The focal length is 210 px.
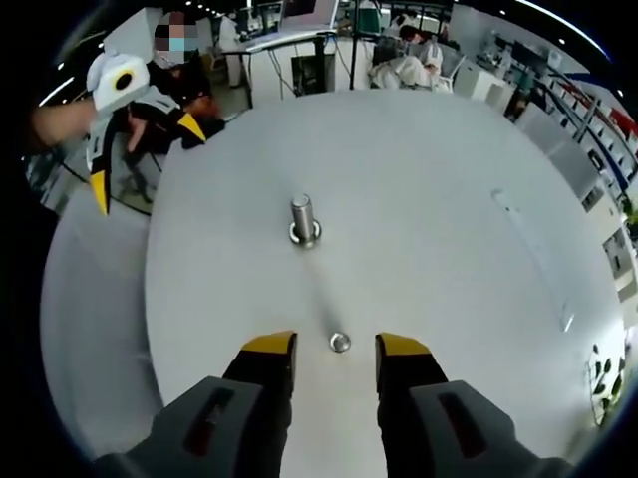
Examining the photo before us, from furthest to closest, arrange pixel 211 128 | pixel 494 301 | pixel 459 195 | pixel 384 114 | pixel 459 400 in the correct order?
pixel 384 114, pixel 211 128, pixel 459 195, pixel 494 301, pixel 459 400

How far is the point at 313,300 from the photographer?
210 mm

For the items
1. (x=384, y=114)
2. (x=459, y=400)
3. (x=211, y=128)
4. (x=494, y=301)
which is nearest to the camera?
(x=459, y=400)

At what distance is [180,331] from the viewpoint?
0.187 m

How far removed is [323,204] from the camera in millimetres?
270

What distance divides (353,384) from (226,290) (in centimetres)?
16.6

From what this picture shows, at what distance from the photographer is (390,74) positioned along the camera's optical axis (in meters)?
1.347

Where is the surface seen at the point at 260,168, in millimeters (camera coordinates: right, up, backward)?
(-105, 118, -309)

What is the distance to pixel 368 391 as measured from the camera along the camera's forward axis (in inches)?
6.38

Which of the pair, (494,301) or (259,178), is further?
(259,178)

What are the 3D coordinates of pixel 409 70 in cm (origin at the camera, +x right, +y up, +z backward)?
(69.0, 145.8, -123.1)

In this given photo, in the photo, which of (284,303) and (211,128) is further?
(211,128)

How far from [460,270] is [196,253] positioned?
33.2 cm

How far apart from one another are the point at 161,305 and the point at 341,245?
24.3 cm

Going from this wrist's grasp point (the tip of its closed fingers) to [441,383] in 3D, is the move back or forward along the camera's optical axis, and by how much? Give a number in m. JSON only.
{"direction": "back", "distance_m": 0.068}

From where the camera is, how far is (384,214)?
26.2 centimetres

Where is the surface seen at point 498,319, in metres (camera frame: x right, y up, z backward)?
(0.214, -0.095, -0.186)

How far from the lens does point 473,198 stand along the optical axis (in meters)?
0.281

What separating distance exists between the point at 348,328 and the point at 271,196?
0.195 metres

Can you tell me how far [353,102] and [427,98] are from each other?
0.276 metres

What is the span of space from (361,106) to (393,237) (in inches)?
14.46

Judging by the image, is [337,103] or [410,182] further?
[337,103]

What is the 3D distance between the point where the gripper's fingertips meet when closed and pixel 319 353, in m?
0.073

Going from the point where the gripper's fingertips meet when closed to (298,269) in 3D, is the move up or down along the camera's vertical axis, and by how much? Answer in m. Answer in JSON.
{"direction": "up", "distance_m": 0.034}

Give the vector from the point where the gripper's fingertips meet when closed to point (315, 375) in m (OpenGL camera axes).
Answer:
(-0.015, -0.064, -0.046)

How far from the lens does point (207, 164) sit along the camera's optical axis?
0.326 metres

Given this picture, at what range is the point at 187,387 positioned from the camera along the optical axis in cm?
15.4
